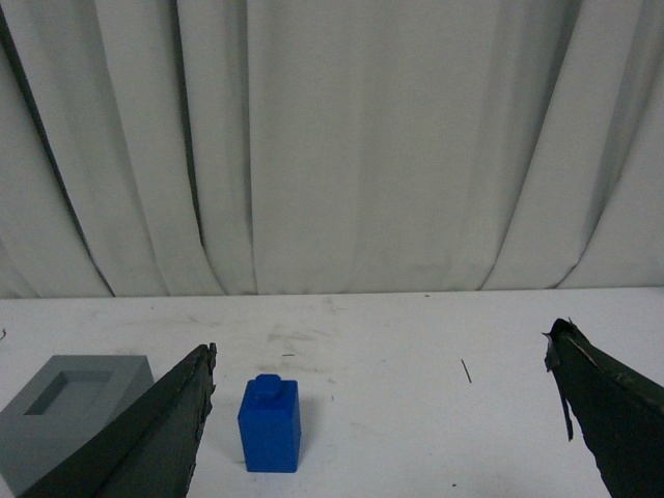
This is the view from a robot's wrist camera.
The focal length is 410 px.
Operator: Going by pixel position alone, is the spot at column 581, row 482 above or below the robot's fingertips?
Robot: below
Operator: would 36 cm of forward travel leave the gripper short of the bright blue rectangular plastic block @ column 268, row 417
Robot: nope
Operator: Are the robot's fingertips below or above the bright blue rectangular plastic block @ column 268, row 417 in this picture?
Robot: above
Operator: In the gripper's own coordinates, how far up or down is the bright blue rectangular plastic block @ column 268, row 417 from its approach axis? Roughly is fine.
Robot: 21 cm down
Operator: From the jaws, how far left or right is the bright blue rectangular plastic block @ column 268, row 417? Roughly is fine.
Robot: 6 cm left
